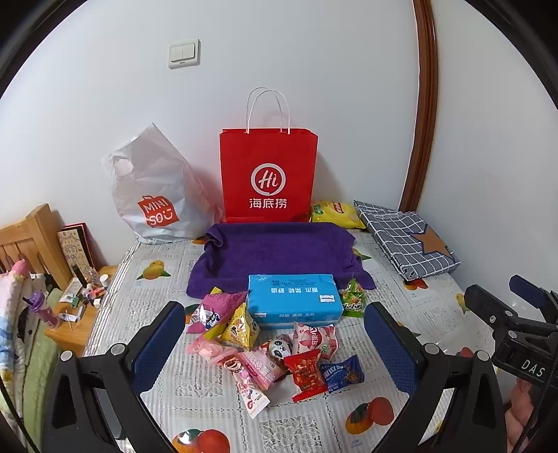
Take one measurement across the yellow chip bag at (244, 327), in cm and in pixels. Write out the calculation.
Physical size ≈ 4.4 cm
Endpoints: (230, 319), (257, 335)
Apparent size = sqrt((257 - 230)^2 + (335 - 319)^2) = 31 px
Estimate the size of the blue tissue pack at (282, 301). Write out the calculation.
Physical size ≈ 15.1 cm
Endpoints: (247, 302), (340, 301)
Apparent size = sqrt((340 - 247)^2 + (302 - 301)^2) = 93 px
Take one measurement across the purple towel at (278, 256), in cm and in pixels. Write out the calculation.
Physical size ≈ 34.3 cm
Endpoints: (197, 261), (353, 253)
Apparent size = sqrt((353 - 197)^2 + (261 - 253)^2) = 156 px
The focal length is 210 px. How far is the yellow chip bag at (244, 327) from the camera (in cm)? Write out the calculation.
Distance = focal length * physical size / apparent size = 210 * 4.4 / 31 = 29.8 cm
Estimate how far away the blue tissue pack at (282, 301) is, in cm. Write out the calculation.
Distance = focal length * physical size / apparent size = 210 * 15.1 / 93 = 34.1 cm
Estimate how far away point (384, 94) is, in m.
0.510
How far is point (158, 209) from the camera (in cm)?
46.9
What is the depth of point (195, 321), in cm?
31.2
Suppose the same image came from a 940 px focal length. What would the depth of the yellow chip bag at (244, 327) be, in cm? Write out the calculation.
Distance = focal length * physical size / apparent size = 940 * 4.4 / 31 = 133.4 cm
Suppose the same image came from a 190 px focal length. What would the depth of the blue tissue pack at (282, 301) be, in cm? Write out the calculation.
Distance = focal length * physical size / apparent size = 190 * 15.1 / 93 = 30.8 cm
